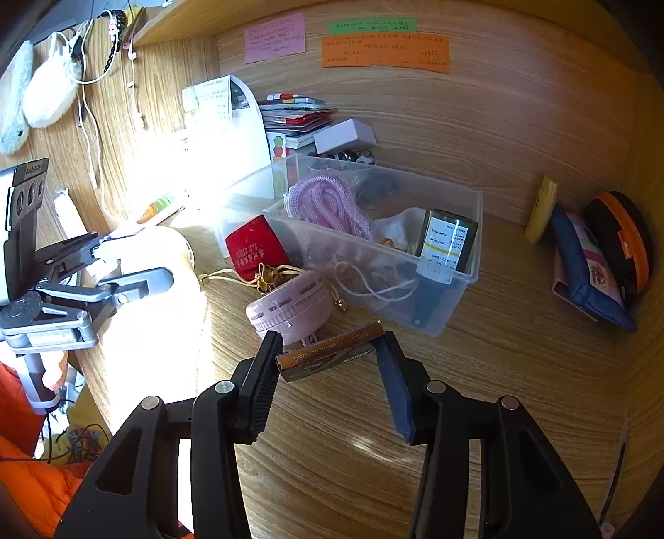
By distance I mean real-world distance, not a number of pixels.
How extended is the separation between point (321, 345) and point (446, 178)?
367mm

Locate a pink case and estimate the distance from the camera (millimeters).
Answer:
(291, 309), 158 millimeters

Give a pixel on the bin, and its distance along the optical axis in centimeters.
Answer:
[452,303], 16.4 centimeters

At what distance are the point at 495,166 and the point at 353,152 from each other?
0.725ft

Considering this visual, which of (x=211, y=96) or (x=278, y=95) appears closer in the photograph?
(x=211, y=96)

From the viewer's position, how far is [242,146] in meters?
0.36

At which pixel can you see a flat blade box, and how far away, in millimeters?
(332, 351), 99 millimeters

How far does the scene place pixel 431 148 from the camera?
33.7 centimetres

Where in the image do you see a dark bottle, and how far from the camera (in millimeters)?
(448, 243), 159 millimeters

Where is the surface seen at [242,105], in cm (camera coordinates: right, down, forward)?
(-12.6, -25.1, 30.1)

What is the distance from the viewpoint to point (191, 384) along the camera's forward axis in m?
0.17

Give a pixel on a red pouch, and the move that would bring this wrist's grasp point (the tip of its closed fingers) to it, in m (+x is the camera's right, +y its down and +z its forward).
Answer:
[253, 249], offset (-0.068, -0.060, 0.094)

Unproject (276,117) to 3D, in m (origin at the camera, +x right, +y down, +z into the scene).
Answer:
(-0.075, -0.230, 0.314)

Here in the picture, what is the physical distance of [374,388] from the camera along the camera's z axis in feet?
0.55

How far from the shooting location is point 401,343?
0.638 feet

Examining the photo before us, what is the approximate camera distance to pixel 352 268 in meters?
0.20

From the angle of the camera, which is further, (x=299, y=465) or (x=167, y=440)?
(x=299, y=465)

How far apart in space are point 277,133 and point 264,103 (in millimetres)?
101

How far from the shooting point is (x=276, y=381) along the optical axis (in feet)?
0.32

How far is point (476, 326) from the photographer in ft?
0.65

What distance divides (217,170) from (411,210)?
0.36m

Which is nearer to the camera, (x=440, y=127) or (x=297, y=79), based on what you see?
(x=440, y=127)

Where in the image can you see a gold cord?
[270, 274]
